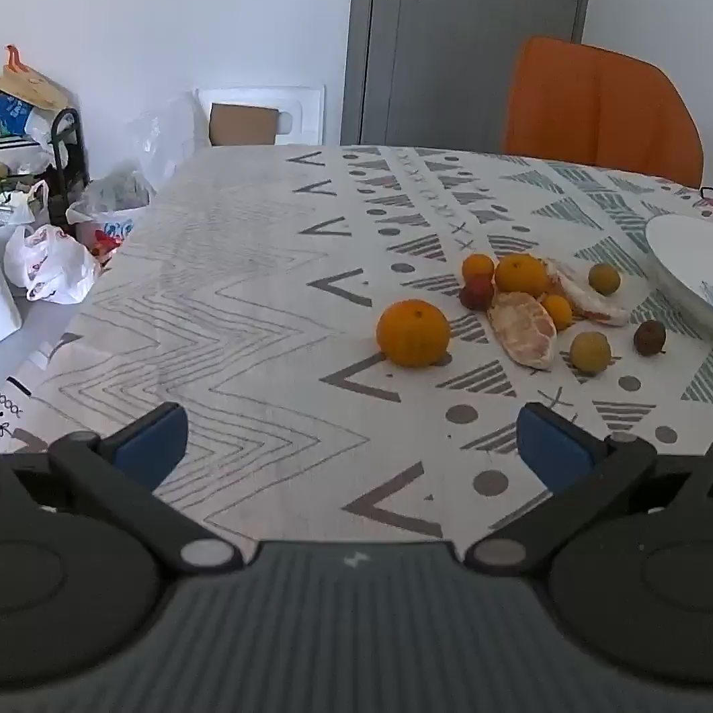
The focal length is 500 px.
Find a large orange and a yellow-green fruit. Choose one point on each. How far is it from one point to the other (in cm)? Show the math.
Large orange: at (413, 328), depth ≈ 28.7 cm
Yellow-green fruit: at (589, 353), depth ≈ 30.0 cm
Offset across the image ≈ 12.0 cm
Depth offset = 30.0 − 28.7 = 1.3 cm
Distance = √(offset across the image² + depth offset²) = √(12.0² + 1.3²) = 12.1 cm
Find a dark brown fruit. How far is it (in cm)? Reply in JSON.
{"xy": [648, 341], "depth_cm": 31.6}
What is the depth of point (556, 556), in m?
0.057
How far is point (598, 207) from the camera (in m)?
0.523
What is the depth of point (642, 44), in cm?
128.8
